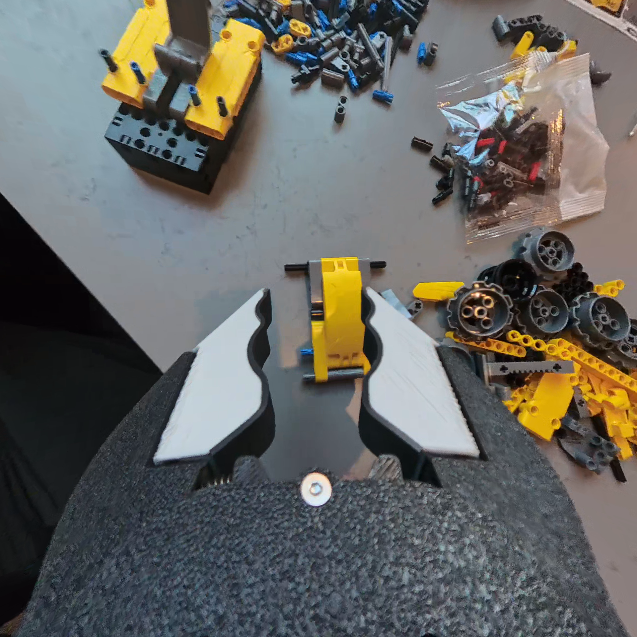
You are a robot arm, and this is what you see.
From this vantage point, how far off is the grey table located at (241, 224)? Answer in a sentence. The camera sees the grey table located at (241, 224) at a depth of 18.3 cm.
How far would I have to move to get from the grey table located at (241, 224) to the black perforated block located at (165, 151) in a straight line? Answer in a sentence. The grey table located at (241, 224) and the black perforated block located at (165, 151) are 5.7 cm apart.
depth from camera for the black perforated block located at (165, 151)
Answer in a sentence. From the lens, the black perforated block located at (165, 151) is about 15.9 cm away.
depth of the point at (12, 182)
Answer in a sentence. The depth of the point at (12, 182) is 16.9 cm.
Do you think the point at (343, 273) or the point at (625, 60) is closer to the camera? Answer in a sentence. Between the point at (625, 60) and the point at (343, 273), the nearer to the camera turns out to be the point at (343, 273).
